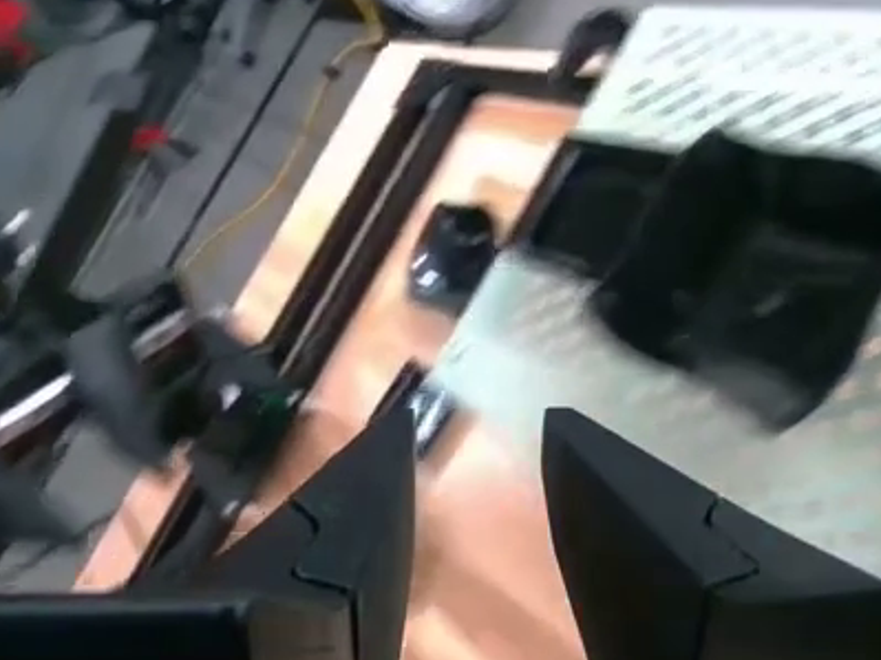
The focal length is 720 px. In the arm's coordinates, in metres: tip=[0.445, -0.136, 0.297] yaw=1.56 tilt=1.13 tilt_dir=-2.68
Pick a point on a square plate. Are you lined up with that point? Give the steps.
Square plate: at (760, 257)
Going straight down, the gripper lands at: (840, 597)
Error right in the image ~ 0.011 m (measured parallel to the ground, though from here the point appears left of the landing spot)
Error up in the image ~ 0.110 m
Image right, in the arm's axes = (cos(yaw), sin(yaw)) = (cos(1.56), sin(1.56)) = (0.011, 1.000)
Image up, in the arm's axes = (-sin(yaw), cos(yaw)) = (-1.000, 0.011)
Move = error right * image right + error up * image up = 0.011 * (0.011, 1.000) + 0.110 * (-1.000, 0.011) = (-0.110, 0.012) m
Target = tip + move = (0.445, -0.136) + (-0.110, 0.012) = (0.335, -0.124) m
Distance to move = sqrt((-0.110)**2 + 0.012**2) = 0.111 m
Lined up (within 0.02 m)? 0.111 >= 0.02, so no
